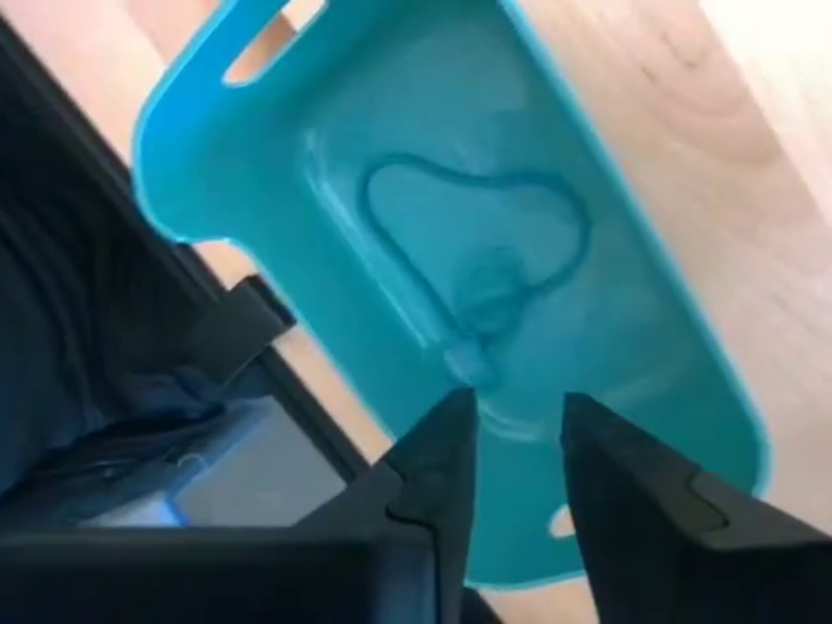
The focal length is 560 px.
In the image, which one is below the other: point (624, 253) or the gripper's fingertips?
The gripper's fingertips appear below point (624, 253) in the image.

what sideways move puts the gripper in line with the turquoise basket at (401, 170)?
Something like 3.2 cm to the left.

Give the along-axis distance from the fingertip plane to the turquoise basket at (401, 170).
It's 8.5 cm.

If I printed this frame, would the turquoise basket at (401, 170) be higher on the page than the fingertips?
Yes.

